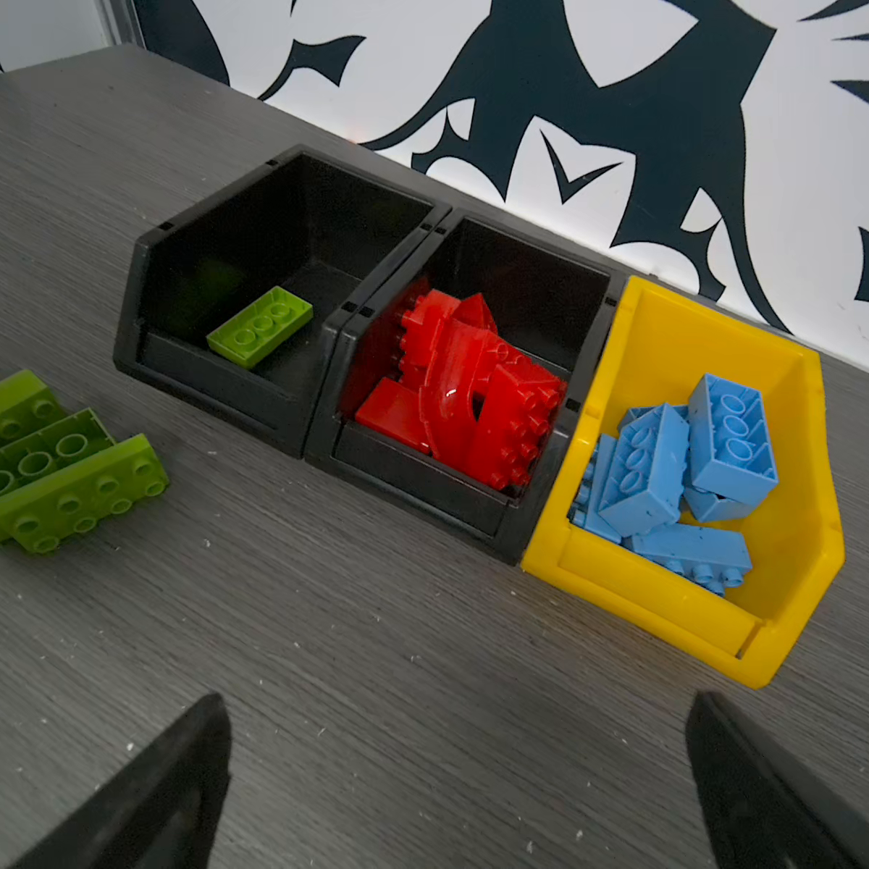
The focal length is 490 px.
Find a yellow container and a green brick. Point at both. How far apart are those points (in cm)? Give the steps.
Yellow container: at (670, 342), depth ≈ 30.4 cm
Green brick: at (57, 508), depth ≈ 22.1 cm
Difference in the image plane ≈ 32.3 cm
Depth difference = 30.4 - 22.1 = 8.3 cm
Straight-line distance = √(difference in the image plane² + depth difference²) = √(32.3² + 8.3²) = 33.3 cm
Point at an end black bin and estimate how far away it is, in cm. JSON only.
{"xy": [308, 227], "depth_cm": 36.9}
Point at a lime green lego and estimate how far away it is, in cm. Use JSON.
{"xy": [270, 321], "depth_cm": 32.2}
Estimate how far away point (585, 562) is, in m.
0.221
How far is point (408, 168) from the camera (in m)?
0.544
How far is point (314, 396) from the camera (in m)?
0.240
